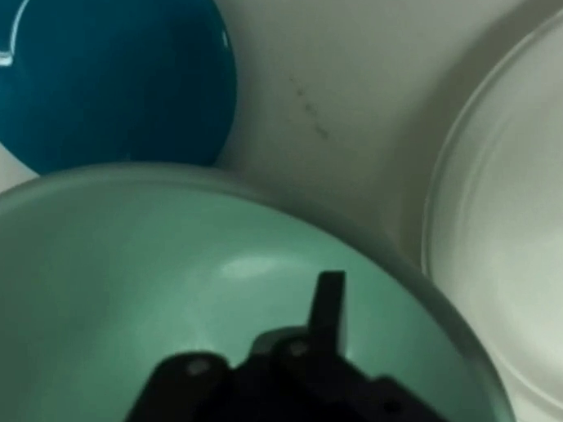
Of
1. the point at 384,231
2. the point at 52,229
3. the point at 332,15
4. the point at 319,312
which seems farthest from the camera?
the point at 384,231

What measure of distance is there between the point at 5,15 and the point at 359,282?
146mm

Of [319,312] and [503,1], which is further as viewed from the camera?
[503,1]

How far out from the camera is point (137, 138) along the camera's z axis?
222 mm

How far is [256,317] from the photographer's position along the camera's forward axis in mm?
228

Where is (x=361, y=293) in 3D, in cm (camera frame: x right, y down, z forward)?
(2.7, 2.8, 20.2)

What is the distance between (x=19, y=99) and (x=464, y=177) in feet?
0.514

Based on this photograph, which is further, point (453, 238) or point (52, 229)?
point (453, 238)

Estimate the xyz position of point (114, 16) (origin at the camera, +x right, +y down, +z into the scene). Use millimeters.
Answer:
(-53, -63, 207)

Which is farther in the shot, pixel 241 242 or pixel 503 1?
pixel 241 242

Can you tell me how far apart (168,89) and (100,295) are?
7.2 cm

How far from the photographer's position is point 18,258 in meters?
0.170

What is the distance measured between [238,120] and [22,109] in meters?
0.076

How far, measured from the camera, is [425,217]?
0.644 feet

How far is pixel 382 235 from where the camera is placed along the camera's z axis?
0.712 feet

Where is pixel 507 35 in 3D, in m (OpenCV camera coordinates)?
(0.071, -0.056, 0.182)

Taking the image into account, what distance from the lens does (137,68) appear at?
0.212 meters

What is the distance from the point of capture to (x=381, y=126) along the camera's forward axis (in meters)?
0.203

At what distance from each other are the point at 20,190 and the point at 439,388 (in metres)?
0.122

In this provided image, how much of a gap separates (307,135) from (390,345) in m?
0.078

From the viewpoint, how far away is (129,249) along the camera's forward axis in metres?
0.198

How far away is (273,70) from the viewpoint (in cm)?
20.6

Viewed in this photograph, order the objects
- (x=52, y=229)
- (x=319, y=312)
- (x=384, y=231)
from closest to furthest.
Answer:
(x=319, y=312) < (x=52, y=229) < (x=384, y=231)
